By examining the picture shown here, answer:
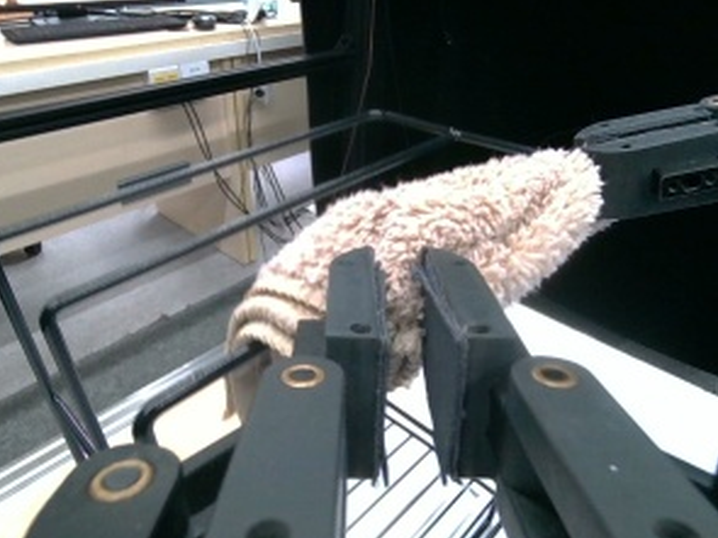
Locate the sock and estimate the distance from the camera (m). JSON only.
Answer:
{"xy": [461, 220], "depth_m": 0.116}

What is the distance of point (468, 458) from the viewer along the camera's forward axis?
8.2 centimetres

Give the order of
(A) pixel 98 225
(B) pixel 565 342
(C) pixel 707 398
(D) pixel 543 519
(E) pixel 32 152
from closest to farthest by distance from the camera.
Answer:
(D) pixel 543 519, (C) pixel 707 398, (B) pixel 565 342, (E) pixel 32 152, (A) pixel 98 225

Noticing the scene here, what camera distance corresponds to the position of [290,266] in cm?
10.1

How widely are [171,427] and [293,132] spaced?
4.453ft

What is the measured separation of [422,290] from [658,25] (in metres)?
1.153

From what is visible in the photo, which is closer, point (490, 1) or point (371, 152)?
point (490, 1)

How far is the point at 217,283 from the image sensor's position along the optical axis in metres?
1.685

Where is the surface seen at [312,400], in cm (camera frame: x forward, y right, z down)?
(6.4, -0.6, 1.6)

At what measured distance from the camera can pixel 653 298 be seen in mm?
1217

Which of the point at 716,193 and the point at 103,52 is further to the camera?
the point at 103,52

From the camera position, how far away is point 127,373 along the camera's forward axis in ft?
4.412

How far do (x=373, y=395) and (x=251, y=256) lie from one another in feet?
5.692

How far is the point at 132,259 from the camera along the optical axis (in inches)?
70.56

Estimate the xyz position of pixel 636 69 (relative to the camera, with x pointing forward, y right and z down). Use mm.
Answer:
(1054, 550, -396)

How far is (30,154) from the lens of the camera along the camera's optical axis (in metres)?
1.166

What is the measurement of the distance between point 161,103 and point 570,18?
858 mm

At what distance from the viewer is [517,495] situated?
0.235 feet
